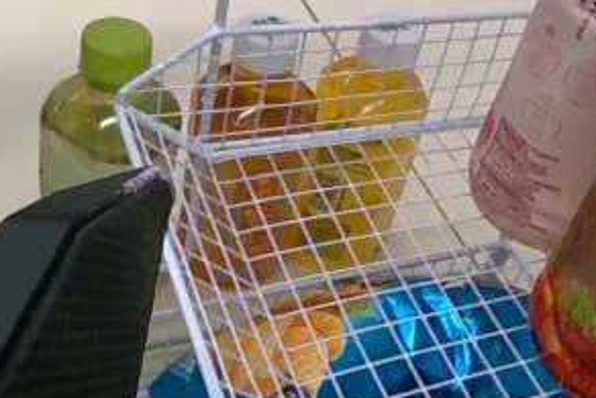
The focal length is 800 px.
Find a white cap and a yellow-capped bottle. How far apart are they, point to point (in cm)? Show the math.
White cap: at (388, 47), depth ≈ 40.9 cm
Yellow-capped bottle: at (370, 88), depth ≈ 41.4 cm
Difference in the image plane ≈ 2.3 cm
Depth difference = 41.4 - 40.9 = 0.5 cm
Straight-line distance = sqrt(difference in the image plane^2 + depth difference^2) = sqrt(2.3^2 + 0.5^2) = 2.4 cm
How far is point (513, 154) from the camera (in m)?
0.303
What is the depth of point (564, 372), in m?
0.269
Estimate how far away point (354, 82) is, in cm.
41.4
